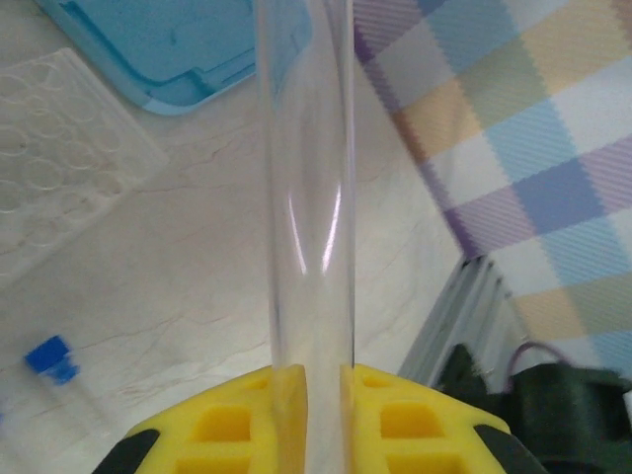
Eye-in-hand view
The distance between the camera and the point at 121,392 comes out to 19.6 cm.
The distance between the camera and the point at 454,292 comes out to 49.6 cm.
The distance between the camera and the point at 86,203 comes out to 21.2 cm.
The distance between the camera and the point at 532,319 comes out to 62.0 cm.
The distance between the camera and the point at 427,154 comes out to 60.6 cm.
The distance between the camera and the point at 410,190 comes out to 49.7 cm.
